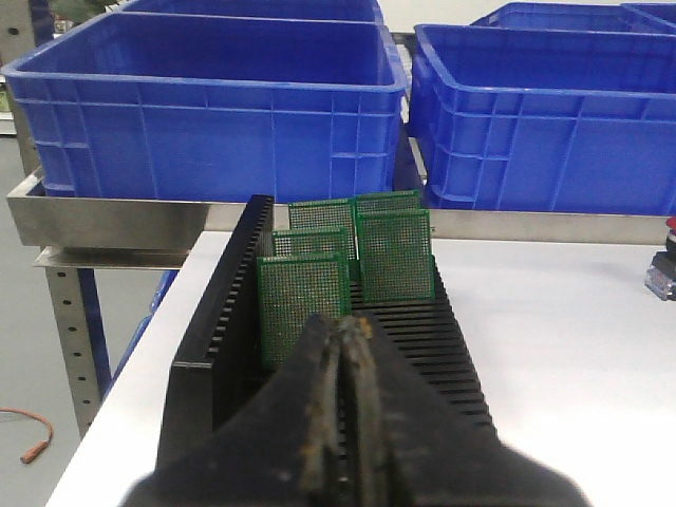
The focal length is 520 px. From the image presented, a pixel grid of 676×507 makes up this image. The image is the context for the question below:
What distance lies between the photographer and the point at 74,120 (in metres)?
0.559

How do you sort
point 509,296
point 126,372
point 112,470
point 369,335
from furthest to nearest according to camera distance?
point 509,296 → point 126,372 → point 112,470 → point 369,335

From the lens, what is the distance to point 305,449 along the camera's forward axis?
0.067 metres

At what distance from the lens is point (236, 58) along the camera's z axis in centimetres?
82.2

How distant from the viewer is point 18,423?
1307 millimetres

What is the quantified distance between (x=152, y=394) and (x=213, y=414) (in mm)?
122

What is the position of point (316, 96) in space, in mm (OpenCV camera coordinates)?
(-24, -140, 543)

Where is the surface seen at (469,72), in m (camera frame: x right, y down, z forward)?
(0.210, -0.254, 0.837)

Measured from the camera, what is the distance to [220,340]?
0.907ft

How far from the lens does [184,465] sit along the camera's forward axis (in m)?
0.061

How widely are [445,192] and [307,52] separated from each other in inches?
13.93

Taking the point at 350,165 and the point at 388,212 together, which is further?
the point at 350,165

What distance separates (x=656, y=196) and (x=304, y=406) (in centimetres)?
66.3

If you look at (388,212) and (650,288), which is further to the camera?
(650,288)

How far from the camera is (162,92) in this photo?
54.1 centimetres

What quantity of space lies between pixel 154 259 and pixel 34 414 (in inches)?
38.11

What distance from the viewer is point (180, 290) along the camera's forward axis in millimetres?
491

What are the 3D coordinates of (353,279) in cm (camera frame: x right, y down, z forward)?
(1.3, 4.3, 45.3)

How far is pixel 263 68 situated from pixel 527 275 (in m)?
0.523

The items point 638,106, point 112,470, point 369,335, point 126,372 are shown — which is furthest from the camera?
point 638,106

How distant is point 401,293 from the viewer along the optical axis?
0.435 meters

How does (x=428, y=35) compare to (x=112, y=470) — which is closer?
(x=112, y=470)

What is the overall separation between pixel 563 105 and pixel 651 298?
8.48 inches
